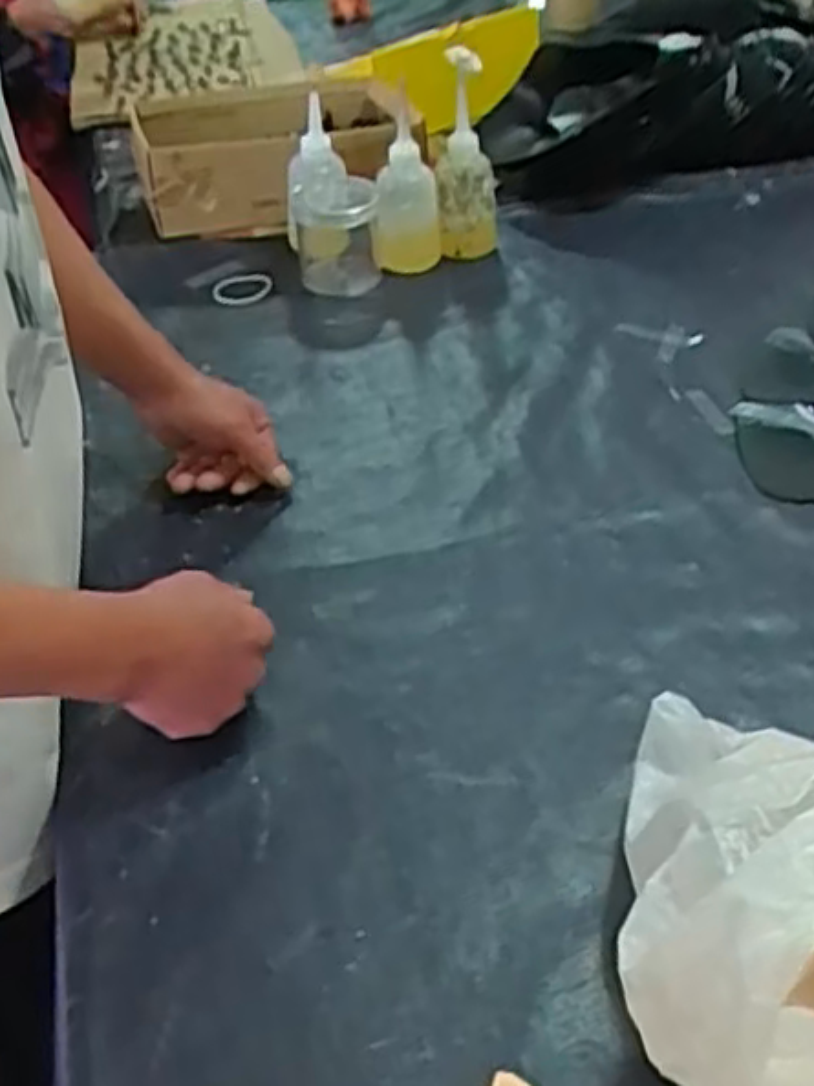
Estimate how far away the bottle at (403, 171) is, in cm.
109.9
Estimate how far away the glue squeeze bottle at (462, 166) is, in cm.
109.4
